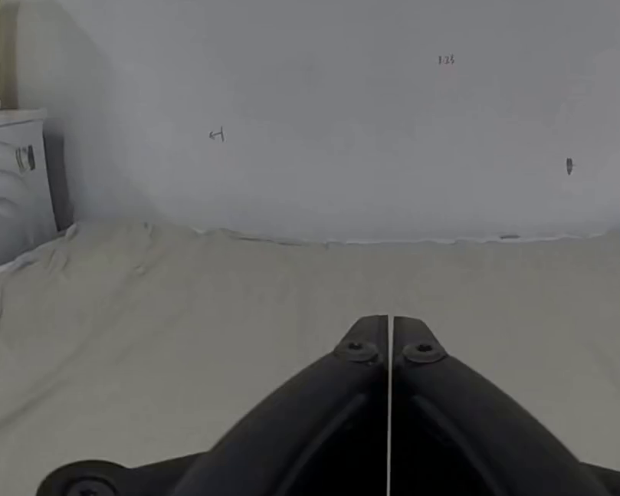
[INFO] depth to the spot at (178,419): 54.1cm
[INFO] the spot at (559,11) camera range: 86.7cm
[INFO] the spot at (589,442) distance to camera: 41.8cm
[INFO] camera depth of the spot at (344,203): 119.9cm
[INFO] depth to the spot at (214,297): 85.3cm
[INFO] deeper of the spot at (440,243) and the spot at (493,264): the spot at (440,243)
